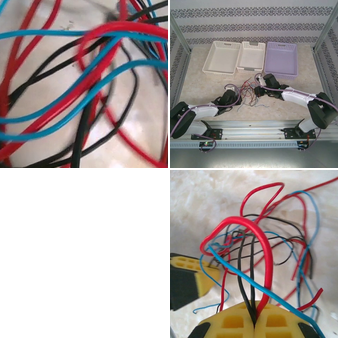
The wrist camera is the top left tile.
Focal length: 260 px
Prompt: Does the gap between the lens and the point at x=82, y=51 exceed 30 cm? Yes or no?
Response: no

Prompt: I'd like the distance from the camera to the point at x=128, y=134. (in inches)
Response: 5.9 in

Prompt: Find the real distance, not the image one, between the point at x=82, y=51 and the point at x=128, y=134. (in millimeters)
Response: 54 mm

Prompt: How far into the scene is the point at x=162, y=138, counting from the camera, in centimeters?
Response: 16.6 cm

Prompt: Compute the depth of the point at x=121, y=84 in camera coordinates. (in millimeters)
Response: 155 mm

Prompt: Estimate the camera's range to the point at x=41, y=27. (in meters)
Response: 0.131 m

